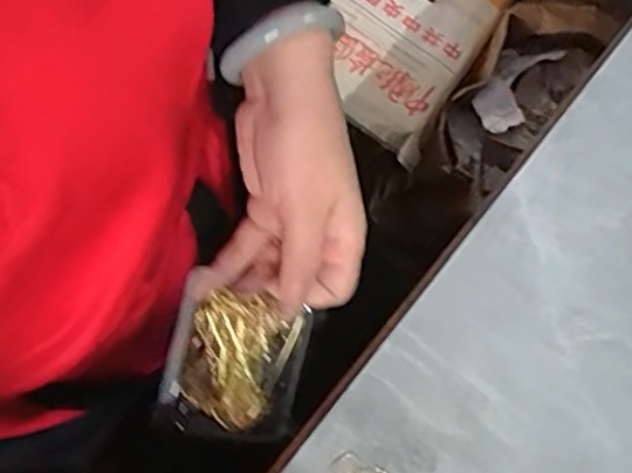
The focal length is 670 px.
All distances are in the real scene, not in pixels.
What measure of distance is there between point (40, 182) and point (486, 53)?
535 millimetres

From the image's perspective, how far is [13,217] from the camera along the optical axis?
23.8cm

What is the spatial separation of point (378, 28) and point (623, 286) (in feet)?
1.320

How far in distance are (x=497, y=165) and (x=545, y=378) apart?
1.474ft

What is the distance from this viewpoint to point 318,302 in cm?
35.6

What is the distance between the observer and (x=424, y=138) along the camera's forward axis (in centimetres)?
65.7

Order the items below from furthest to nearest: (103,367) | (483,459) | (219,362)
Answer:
(103,367), (219,362), (483,459)

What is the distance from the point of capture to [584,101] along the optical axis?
0.356 meters

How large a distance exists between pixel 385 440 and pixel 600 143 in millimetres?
190

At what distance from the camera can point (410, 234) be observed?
69.8 centimetres

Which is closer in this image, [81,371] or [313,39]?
[313,39]

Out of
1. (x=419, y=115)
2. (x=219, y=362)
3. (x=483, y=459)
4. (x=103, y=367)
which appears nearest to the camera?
(x=483, y=459)

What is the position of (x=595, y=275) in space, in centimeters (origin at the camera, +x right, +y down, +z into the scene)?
(13.9, 2.0, 33.5)

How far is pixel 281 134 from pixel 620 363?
19.9cm

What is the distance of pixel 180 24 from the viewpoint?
0.259m

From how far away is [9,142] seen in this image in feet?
0.739

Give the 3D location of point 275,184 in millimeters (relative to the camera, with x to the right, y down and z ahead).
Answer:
(-19, -25, 324)

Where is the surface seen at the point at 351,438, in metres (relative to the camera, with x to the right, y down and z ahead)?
(0.017, 0.095, 0.316)

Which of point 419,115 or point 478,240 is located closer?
point 478,240

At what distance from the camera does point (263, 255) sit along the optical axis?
0.369 meters

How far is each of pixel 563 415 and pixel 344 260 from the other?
0.129 m

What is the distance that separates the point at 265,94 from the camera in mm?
331

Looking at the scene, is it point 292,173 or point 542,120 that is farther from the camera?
point 542,120
